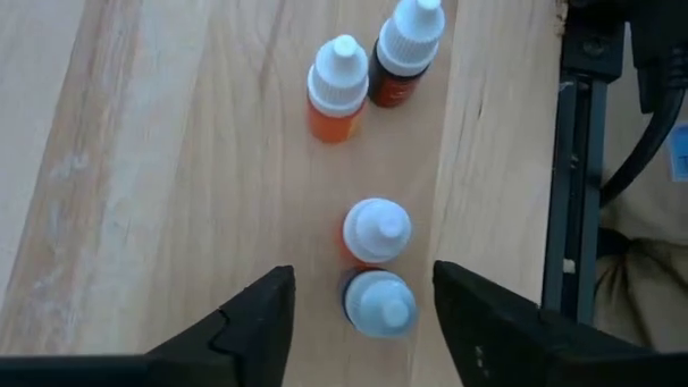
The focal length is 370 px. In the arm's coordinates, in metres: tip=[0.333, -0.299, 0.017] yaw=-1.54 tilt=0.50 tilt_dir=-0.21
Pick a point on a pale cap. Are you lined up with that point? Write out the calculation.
Pale cap: at (380, 305)
Going straight down, the gripper lands at: (361, 272)
Error right in the image ≈ -0.001 m
Error up in the image ≈ -0.006 m
Image right, in the arm's axes = (cos(yaw), sin(yaw)) = (cos(-1.54), sin(-1.54)) = (0.031, -1.000)
Image up, in the arm's axes = (-sin(yaw), cos(yaw)) = (1.000, 0.031)
Move = error right · image right + error up · image up = -0.001 · (0.031, -1.000) + (-0.006) · (1.000, 0.031) = (-0.006, 0.001) m
Goal = tip + move = (0.333, -0.299) + (-0.006, 0.001) = (0.327, -0.298) m
Distance to move = √((-0.006)² + 0.001²) = 0.006 m
Lined up (within 0.02 m)? 0.006 < 0.02, so yes
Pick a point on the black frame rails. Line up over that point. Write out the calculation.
Black frame rails: at (576, 170)
Going straight down, the gripper lands at: (361, 272)
Error right in the image ≈ 0.088 m
Error up in the image ≈ 0.037 m
Image right, in the arm's axes = (cos(yaw), sin(yaw)) = (cos(-1.54), sin(-1.54)) = (0.031, -1.000)
Image up, in the arm's axes = (-sin(yaw), cos(yaw)) = (1.000, 0.031)
Move = error right · image right + error up · image up = 0.088 · (0.031, -1.000) + 0.037 · (1.000, 0.031) = (0.040, -0.087) m
Goal = tip + move = (0.333, -0.299) + (0.040, -0.087) = (0.373, -0.386) m
Distance to move = √(0.040² + (-0.087)²) = 0.096 m
Already lined up (within 0.02 m)? 0.096 ≥ 0.02, so no
